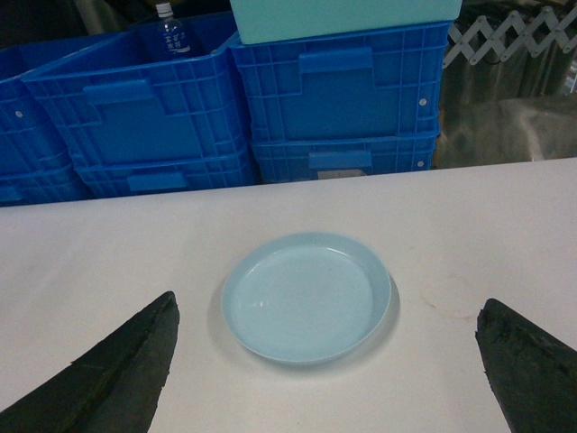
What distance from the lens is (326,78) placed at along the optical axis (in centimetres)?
53.7

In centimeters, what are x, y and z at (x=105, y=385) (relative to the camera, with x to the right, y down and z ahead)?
(-3.5, 3.0, 6.7)

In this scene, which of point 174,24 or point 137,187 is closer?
point 137,187

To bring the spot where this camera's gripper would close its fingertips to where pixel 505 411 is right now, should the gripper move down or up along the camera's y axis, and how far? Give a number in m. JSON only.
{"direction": "down", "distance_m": 0.023}

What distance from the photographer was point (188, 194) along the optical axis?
24.24 inches

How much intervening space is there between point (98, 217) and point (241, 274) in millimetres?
313

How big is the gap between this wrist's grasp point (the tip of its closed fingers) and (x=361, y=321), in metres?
0.283

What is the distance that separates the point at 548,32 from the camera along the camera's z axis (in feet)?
4.253

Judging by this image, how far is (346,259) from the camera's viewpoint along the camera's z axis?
1.450ft

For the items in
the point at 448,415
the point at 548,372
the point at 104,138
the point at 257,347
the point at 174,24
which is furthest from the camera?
the point at 174,24

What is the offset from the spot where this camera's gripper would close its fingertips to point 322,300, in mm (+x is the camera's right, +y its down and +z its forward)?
(21, 61, 295)

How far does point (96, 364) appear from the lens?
0.230ft

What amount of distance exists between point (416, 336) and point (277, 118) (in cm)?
39.3

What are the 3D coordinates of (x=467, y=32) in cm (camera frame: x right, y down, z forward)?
(62.5, -69.7, 130.1)

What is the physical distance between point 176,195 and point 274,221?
7.95 inches

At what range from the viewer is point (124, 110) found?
21.92 inches

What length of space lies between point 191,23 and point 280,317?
29.26 inches

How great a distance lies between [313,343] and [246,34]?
0.419m

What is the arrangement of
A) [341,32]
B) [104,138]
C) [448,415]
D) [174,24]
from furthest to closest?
[174,24] > [104,138] > [341,32] > [448,415]

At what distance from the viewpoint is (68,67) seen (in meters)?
0.628

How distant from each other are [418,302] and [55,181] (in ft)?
2.114

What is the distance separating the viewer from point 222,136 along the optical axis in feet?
1.898

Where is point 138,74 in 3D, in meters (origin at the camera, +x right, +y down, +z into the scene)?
(-0.225, -0.217, 0.518)

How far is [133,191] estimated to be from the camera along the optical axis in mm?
651

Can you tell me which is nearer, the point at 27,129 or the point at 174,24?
the point at 27,129

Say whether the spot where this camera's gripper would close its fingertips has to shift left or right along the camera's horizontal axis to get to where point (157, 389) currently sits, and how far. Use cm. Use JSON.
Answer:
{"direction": "left", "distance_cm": 4.3}

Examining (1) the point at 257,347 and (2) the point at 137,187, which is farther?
(2) the point at 137,187
